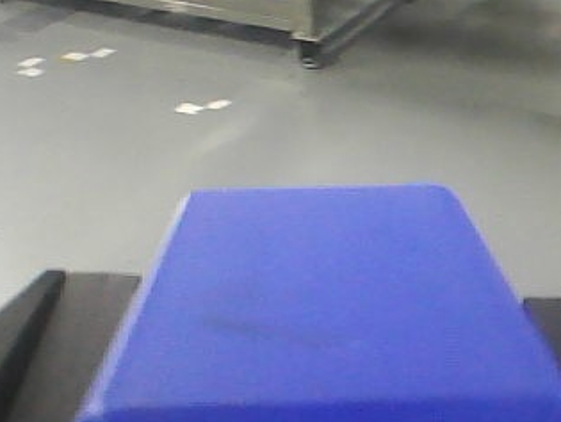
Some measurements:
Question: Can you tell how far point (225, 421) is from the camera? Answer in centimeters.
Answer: 8.0 cm

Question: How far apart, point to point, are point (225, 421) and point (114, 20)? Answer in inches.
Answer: 121.9 in

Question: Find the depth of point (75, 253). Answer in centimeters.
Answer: 193.7 cm

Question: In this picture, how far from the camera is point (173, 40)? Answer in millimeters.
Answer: 2877 mm

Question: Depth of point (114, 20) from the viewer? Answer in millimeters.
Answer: 3045 mm

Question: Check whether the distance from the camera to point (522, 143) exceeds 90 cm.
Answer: yes

